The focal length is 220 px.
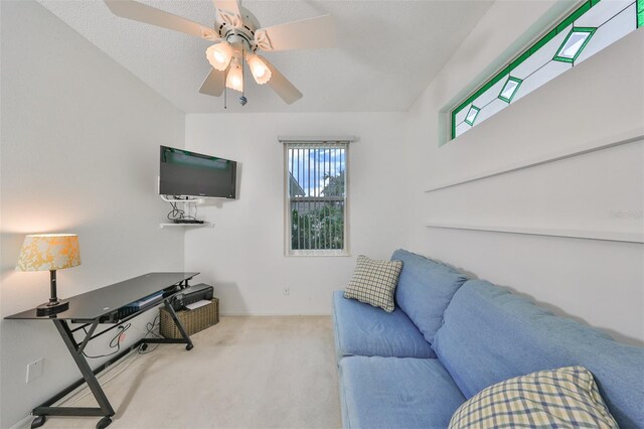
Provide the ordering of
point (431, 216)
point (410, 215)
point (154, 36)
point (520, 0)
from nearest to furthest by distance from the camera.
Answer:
point (520, 0) < point (154, 36) < point (431, 216) < point (410, 215)

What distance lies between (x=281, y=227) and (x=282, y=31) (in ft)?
6.85

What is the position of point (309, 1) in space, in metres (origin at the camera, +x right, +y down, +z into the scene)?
(-0.08, -1.37, 1.42)

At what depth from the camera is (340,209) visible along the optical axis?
2.99 metres

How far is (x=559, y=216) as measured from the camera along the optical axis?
3.44 ft

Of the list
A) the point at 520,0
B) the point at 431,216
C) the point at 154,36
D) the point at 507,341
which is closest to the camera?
the point at 507,341

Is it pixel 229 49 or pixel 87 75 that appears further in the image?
pixel 87 75

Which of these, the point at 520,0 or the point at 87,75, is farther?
the point at 87,75

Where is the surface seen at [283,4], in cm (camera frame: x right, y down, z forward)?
(-25, -137, 144)

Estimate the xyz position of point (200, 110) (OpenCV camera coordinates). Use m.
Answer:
(-1.56, -1.34, 2.84)

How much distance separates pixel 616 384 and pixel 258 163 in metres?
3.07

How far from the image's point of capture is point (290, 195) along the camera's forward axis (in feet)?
9.76

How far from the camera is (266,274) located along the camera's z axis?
289 centimetres

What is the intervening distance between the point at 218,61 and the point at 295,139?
5.03ft

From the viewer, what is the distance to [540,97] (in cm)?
114

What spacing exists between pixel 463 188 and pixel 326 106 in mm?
1857

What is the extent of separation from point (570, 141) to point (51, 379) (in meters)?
3.39

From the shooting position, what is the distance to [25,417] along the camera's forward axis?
1.39 metres

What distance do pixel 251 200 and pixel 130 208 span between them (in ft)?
3.99

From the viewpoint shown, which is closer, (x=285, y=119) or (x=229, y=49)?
(x=229, y=49)

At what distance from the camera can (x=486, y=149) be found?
152 cm

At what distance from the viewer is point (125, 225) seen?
2.12 meters

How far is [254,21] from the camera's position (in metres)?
1.27
